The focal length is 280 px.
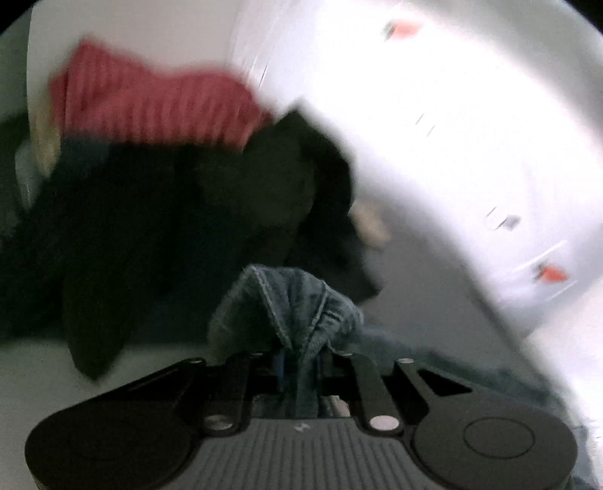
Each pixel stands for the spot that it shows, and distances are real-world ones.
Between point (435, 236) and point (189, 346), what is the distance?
0.46 metres

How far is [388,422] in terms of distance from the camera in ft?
0.18

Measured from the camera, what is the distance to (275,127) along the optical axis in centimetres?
29.1

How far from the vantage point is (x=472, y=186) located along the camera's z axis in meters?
0.39

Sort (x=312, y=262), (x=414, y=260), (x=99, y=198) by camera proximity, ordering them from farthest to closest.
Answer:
(x=414, y=260)
(x=312, y=262)
(x=99, y=198)

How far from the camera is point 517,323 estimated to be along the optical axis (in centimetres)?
40.2

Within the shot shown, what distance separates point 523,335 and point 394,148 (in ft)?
1.48

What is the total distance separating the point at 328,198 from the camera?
37.4 cm

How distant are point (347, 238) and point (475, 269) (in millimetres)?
284

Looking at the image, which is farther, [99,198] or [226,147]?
[226,147]

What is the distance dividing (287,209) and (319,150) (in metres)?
0.13

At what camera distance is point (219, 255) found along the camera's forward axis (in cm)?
24.9

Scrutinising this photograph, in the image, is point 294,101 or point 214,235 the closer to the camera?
point 214,235

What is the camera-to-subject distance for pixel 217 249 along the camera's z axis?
0.25 meters

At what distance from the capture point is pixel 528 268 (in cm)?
35.4

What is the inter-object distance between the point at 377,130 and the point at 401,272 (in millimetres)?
281

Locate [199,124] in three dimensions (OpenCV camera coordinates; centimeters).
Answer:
(-8.7, -13.1, 22.6)

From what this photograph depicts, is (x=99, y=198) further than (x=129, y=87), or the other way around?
(x=129, y=87)

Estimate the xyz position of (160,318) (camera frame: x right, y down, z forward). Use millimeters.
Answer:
(-121, 49, 232)

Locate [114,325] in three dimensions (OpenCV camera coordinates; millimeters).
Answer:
(-158, 53, 206)

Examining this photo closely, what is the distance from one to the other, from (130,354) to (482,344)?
0.48 meters

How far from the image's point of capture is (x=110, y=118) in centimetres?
20.7

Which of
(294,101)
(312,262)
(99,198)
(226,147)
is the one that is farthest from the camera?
(294,101)
